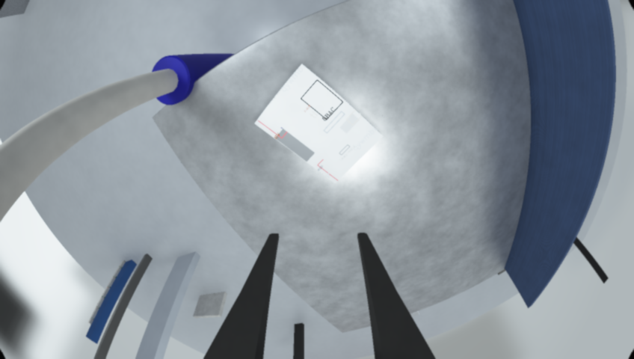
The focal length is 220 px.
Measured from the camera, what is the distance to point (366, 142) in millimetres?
379

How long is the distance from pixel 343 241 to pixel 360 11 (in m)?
0.48

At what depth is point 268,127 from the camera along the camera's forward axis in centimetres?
36.1

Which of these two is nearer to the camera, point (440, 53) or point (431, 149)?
point (440, 53)

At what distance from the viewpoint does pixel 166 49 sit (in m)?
0.84

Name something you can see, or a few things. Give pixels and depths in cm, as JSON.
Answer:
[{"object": "book", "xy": [318, 125], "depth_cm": 36.2}]

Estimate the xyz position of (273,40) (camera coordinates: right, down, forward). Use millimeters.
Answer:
(-68, -218, 298)

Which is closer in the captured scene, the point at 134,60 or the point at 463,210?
the point at 463,210

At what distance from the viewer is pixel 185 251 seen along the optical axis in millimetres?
1590

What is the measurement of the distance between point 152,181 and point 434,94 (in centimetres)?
161.8

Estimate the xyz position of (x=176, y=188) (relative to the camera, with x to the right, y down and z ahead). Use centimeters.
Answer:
(-92.3, 6.2, 127.3)

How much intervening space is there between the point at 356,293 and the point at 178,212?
1.34 m

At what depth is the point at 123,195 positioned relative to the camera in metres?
1.29

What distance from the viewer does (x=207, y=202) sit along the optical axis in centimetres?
133.0

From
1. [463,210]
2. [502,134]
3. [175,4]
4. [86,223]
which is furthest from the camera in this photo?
[86,223]

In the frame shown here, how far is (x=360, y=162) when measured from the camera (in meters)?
0.41

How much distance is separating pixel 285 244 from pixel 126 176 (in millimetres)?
1488

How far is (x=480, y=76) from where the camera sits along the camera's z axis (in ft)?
1.05
